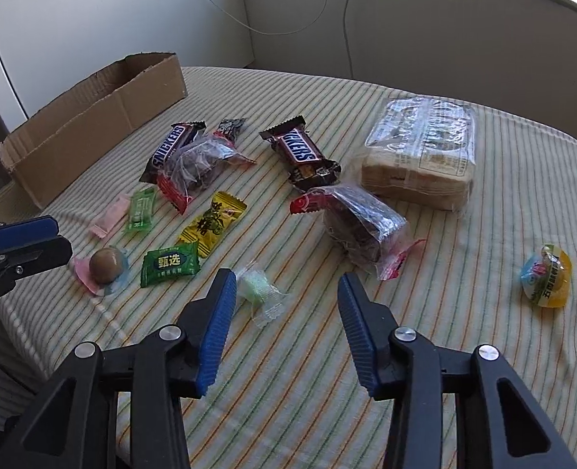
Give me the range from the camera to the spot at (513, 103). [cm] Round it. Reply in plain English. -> It's roughly 46 centimetres from the lens.
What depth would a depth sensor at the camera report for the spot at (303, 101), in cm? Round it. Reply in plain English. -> Roughly 30 centimetres.
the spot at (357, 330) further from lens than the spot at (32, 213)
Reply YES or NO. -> NO
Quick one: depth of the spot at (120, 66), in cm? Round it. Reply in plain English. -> About 37 centimetres.
